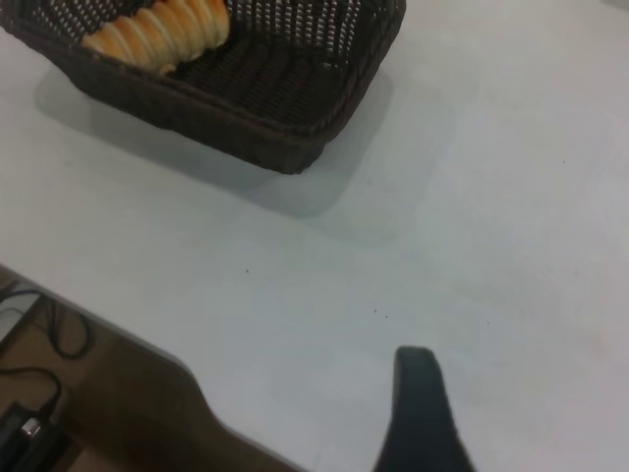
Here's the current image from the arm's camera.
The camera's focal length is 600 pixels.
[request] Tell me the distance from the viewpoint to the point at (155,433).
[reply] About 51 in.
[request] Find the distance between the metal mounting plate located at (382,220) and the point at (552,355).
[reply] Not found.
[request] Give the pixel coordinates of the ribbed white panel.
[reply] Can't see any ribbed white panel.
[request] Any basket in view? Reply YES or NO.
[reply] YES.
